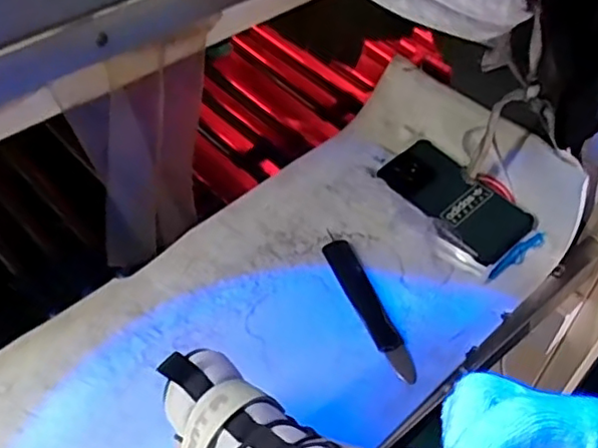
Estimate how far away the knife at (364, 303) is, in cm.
60.3
